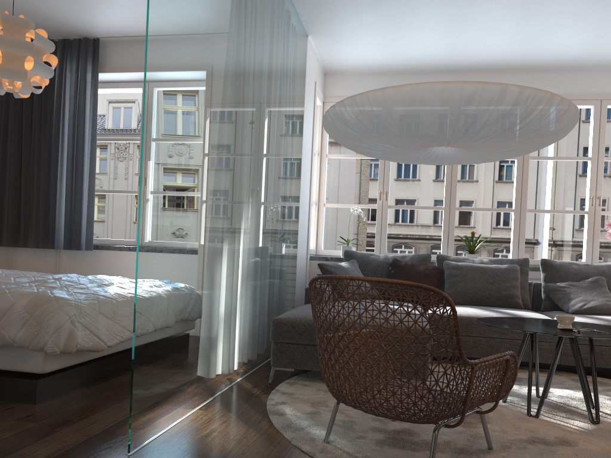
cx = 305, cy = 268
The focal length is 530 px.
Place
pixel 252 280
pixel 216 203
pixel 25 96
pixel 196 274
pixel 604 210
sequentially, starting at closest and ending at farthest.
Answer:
1. pixel 196 274
2. pixel 216 203
3. pixel 252 280
4. pixel 25 96
5. pixel 604 210

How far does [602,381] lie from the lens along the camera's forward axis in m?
3.75

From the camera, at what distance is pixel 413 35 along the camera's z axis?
4645 mm

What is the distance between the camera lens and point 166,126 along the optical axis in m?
2.15

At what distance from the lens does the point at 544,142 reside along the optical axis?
2.99 metres

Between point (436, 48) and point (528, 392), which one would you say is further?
point (436, 48)

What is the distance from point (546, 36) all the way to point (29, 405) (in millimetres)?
4753

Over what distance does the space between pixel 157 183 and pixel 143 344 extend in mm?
637

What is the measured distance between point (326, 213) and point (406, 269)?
5948 cm

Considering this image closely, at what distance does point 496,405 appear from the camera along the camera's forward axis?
6.83 ft

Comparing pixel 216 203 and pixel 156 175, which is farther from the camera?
pixel 216 203

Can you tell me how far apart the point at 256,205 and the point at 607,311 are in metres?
2.91

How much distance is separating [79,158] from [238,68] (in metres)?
2.72

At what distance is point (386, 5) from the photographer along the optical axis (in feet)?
13.6

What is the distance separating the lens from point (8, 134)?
5.21 meters

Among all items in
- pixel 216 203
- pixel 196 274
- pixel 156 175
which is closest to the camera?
pixel 156 175

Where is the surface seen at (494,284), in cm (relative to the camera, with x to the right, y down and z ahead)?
(164, 13, 456)

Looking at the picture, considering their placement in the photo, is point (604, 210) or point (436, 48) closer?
point (436, 48)

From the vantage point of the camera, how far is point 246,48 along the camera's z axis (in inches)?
121

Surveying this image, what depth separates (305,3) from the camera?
4159 mm

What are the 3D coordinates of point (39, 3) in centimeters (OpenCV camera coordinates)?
(-222, -220, 439)

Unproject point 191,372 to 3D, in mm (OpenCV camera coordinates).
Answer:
(-548, 498, 2531)

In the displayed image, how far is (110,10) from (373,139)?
288 centimetres
